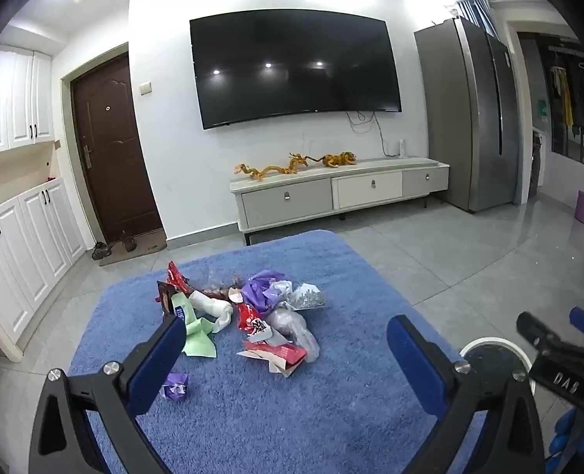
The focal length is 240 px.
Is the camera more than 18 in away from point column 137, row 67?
Yes.
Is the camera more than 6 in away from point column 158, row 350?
No.
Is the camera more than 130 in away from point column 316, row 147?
No.
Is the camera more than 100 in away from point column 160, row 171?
No.
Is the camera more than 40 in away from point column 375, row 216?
Yes.
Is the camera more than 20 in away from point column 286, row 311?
No.
